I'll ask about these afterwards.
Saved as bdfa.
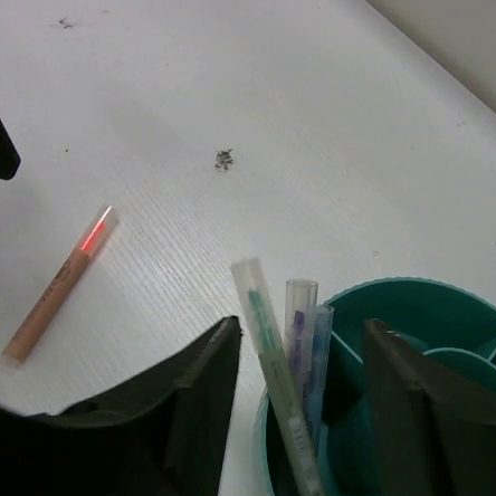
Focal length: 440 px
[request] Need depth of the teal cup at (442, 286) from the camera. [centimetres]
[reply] Maybe 22.3cm.
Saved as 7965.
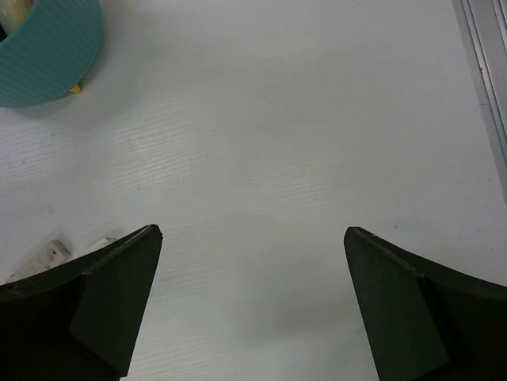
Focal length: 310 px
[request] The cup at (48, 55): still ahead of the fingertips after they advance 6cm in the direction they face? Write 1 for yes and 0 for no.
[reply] 1
